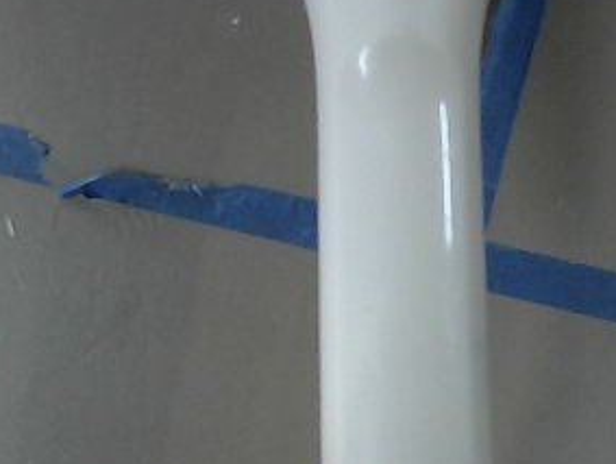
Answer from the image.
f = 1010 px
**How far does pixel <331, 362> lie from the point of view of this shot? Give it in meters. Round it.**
Its depth is about 0.13 m.

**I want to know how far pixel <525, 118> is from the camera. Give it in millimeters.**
Estimated at 195 mm.

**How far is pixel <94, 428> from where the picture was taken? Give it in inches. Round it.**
About 8 in.

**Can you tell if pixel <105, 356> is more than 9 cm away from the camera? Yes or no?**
Yes.

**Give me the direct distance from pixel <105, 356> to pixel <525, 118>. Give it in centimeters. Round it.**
I'd say 10 cm.

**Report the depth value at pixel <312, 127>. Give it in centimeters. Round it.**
Approximately 20 cm.

